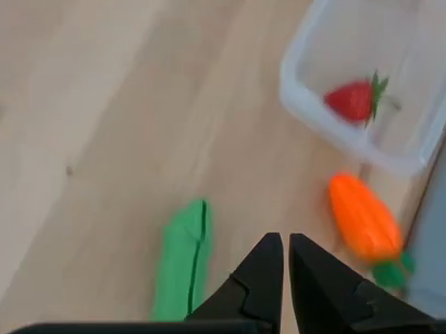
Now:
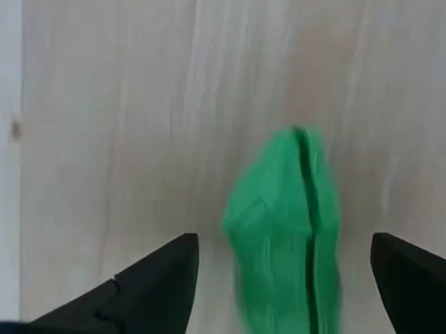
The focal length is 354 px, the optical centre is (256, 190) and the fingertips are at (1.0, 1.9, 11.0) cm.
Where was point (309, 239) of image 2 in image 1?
[198, 242]
